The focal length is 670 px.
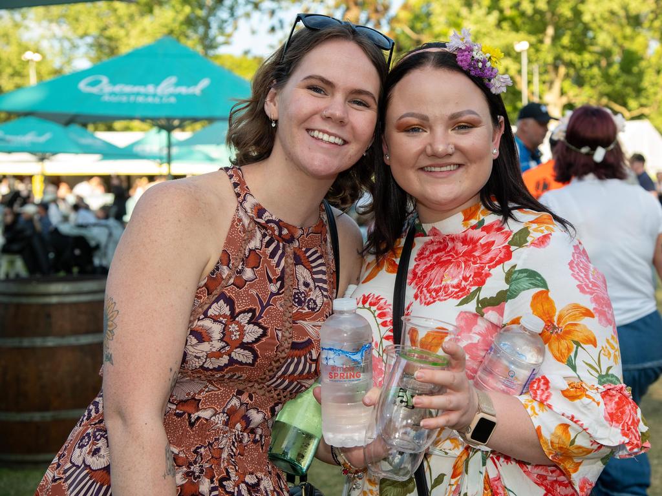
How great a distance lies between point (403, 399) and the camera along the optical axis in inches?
75.5

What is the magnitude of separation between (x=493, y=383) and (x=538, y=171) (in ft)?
13.9

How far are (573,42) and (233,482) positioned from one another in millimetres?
37269

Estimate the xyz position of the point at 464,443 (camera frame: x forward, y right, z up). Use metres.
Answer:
(2.22, 0.44, -0.65)

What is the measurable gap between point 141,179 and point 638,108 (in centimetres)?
2982

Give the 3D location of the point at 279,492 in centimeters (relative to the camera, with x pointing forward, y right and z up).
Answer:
(229, -17, -83)

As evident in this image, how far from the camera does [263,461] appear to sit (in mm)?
2264

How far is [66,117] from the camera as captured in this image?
12.0 metres

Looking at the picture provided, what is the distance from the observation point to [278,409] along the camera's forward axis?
2.34 m

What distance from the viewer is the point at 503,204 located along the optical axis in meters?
2.39

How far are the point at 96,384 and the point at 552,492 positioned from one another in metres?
4.19

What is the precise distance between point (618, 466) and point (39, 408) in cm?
422

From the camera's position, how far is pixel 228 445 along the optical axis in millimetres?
2162

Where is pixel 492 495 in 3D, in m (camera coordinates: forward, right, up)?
(2.14, 0.51, -0.79)

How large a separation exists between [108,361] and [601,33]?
3558cm

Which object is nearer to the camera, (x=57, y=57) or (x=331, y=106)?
(x=331, y=106)

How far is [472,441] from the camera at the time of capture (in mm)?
1979

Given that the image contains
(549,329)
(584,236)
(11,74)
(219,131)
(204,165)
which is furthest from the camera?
(11,74)

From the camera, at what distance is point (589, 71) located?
120ft

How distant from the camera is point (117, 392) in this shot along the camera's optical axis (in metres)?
1.96

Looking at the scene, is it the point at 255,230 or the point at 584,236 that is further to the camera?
the point at 584,236

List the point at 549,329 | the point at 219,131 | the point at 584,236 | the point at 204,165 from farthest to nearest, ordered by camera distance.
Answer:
the point at 204,165 > the point at 219,131 > the point at 584,236 > the point at 549,329

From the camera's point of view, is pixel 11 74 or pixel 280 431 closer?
pixel 280 431
